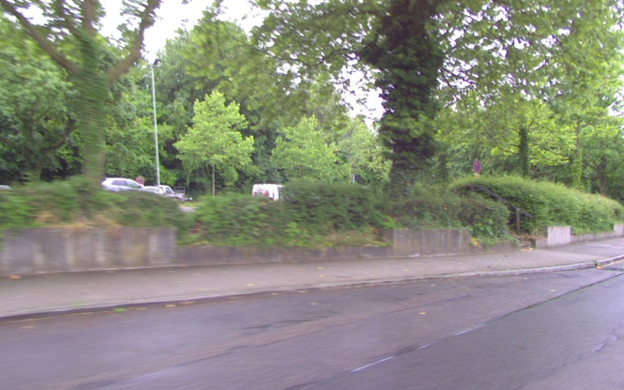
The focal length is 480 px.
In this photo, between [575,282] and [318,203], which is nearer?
[575,282]

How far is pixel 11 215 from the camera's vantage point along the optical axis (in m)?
7.60

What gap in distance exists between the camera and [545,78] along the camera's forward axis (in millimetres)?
13411

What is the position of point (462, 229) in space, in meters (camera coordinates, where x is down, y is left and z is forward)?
(0.92, -4.08, 13.59)

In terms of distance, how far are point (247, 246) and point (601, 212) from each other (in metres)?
20.0

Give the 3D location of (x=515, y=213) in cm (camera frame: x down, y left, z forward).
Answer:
(65, -719, 1783)

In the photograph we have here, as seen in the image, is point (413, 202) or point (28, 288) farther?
point (413, 202)

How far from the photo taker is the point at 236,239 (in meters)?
10.1

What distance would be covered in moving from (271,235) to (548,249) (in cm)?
1025

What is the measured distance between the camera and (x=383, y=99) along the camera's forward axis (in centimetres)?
1392

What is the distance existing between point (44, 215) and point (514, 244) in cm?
1317

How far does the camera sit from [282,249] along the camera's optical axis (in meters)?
10.6

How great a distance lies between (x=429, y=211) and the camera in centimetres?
1322

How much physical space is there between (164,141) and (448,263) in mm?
47932

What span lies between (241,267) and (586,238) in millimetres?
17718

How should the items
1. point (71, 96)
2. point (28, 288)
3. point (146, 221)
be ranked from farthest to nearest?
point (71, 96), point (146, 221), point (28, 288)

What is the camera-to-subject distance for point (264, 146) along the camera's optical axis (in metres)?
66.7

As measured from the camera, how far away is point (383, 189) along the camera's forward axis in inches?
593

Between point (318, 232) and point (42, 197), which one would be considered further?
point (318, 232)

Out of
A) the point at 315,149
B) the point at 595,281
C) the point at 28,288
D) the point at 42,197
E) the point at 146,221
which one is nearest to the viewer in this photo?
the point at 28,288

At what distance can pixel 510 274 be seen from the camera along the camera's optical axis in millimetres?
10886

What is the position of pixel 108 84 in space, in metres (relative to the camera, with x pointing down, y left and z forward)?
(-2.04, 3.91, 9.00)

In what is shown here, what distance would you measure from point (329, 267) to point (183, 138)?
42889 millimetres
